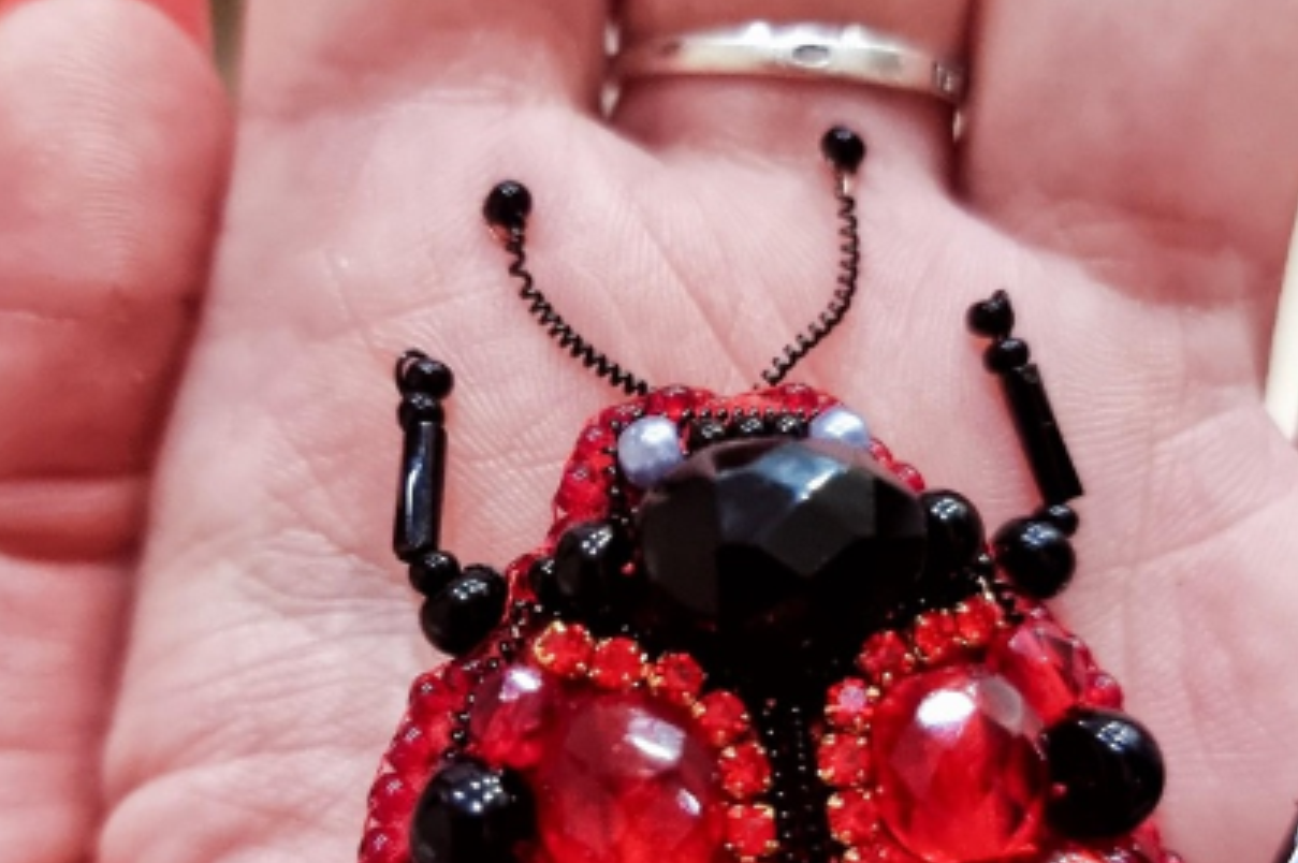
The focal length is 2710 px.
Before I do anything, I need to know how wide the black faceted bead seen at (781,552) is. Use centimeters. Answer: Somewhere near 1.4 cm.
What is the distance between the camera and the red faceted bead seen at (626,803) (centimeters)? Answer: Estimated at 13.4 cm.
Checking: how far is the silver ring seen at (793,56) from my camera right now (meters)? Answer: Roughly 0.169 m from the viewpoint.
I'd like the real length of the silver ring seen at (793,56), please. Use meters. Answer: It's about 0.022 m long.
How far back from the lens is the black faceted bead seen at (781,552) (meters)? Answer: Somewhere near 0.134 m.
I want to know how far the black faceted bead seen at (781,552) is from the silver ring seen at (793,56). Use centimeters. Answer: Roughly 4.9 cm in a straight line.
